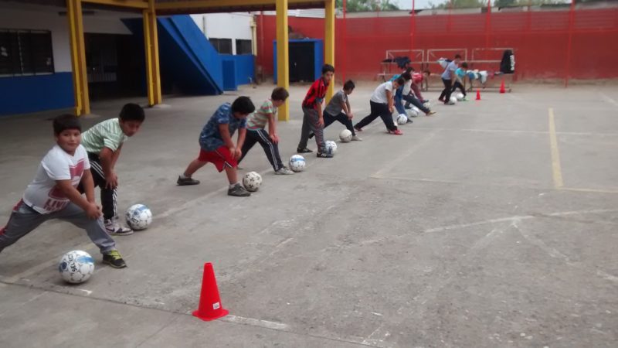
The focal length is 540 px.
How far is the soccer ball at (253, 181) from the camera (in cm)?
762.5
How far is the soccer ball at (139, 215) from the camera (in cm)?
593.0
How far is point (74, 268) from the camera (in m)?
4.508
